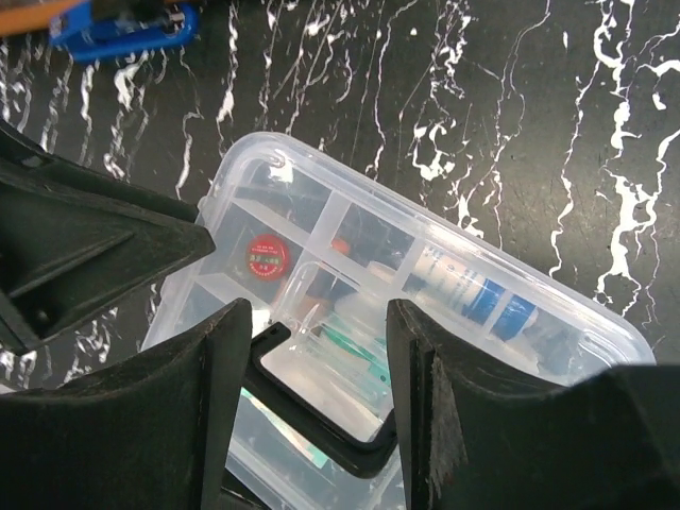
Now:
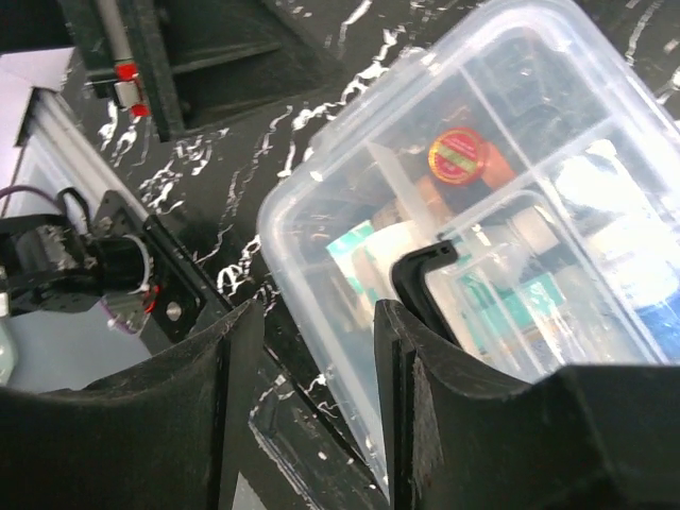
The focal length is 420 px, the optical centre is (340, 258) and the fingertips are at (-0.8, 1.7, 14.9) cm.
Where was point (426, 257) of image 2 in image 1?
[258, 343]
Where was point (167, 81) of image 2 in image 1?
[6, 307]
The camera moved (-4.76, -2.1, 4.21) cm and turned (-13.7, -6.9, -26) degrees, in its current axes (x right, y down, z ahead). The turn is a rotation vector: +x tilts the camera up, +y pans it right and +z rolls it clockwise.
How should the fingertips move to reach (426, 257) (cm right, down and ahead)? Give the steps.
In image 1: (258, 343)
Lens distortion: small
Corrected for the turn = (258, 343) rotated by (13.7, 6.9, 26) degrees = (303, 212)
Parallax in x = 303 − 426 = -123 px
Pixels from centre = 303 − 340 = -37 px
Depth = (focal length × move right − pixels from centre × move ahead) ÷ parallax = (420 × (-4.76) − (-37) × 4.21) ÷ (-123) = (-1999.2 − (-155.77)) ÷ (-123) = -1843.43 ÷ (-123) = 15.0 cm
Right of the camera = (x − centre x) × depth ÷ focal length = (426 − 340) × 15.0 ÷ 420 = 3.1 cm
Down from the camera = (y − centre y) × depth ÷ focal length = (257 − 258) × 15.0 ÷ 420 = 0.0 cm
Offset = (right, down, depth) − fingertips = (3.1, 0.0, 15.0) − (-0.8, 1.7, 14.9) = (3.9, -1.7, 0.1) cm
Is that point where the fingertips would close? maybe
